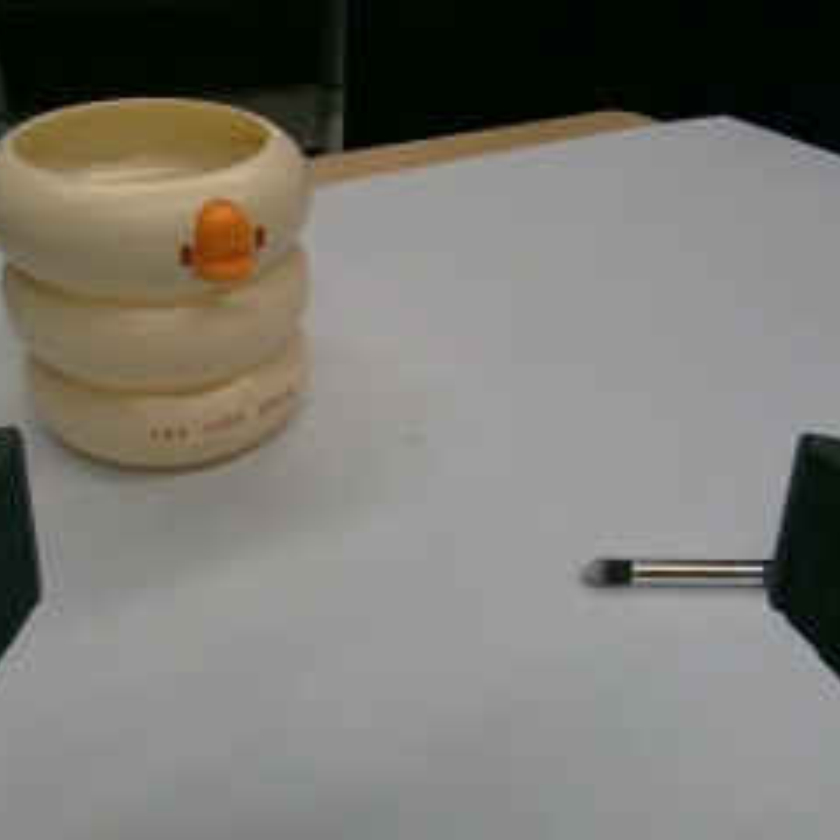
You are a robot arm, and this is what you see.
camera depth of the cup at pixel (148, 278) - 0.210 meters
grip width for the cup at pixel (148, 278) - 0.097 meters
